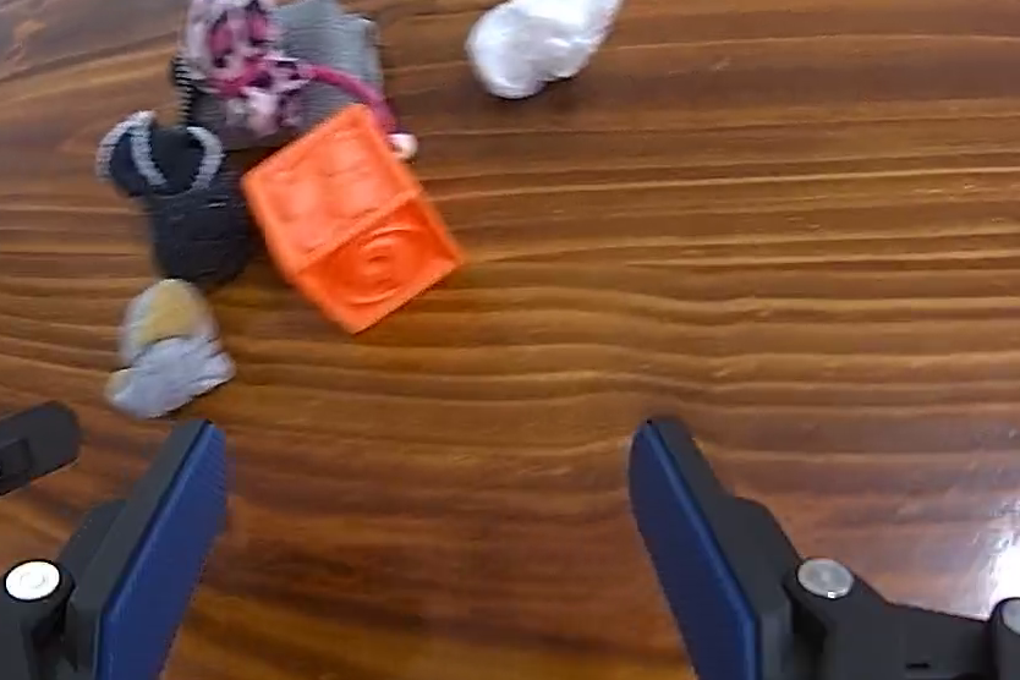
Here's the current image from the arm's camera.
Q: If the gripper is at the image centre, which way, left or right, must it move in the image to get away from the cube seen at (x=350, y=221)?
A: right
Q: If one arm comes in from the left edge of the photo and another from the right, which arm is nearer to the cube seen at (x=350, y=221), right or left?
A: left
